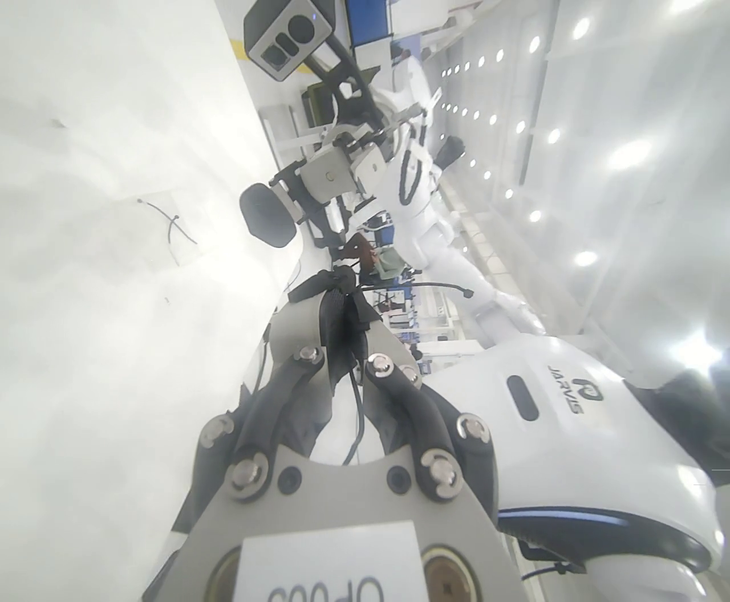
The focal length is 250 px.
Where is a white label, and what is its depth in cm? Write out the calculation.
Position in the image: (368, 563)
Edge pixels: (240, 561), (421, 561)
Span in the image = 421 - 240 = 181 px
Real span: about 3.6 cm
Distance = focal length * real span / span in the image = 250 * 3.6 / 181 = 5.0 cm
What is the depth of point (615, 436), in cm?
31.0
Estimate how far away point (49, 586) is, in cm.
22.4
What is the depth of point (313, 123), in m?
2.832
